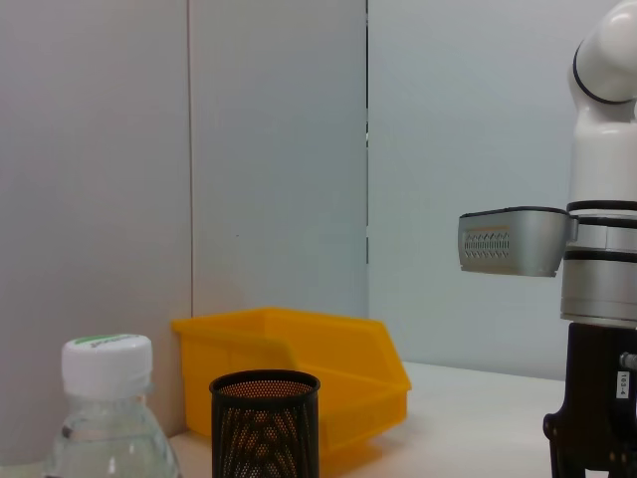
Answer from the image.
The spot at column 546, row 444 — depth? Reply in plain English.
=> 612 mm, roughly.
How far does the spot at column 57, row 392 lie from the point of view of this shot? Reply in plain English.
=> I'd estimate 542 mm.
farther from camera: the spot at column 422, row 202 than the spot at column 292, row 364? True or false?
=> True
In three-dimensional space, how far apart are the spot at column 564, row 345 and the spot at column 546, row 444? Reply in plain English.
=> Looks like 296 mm.
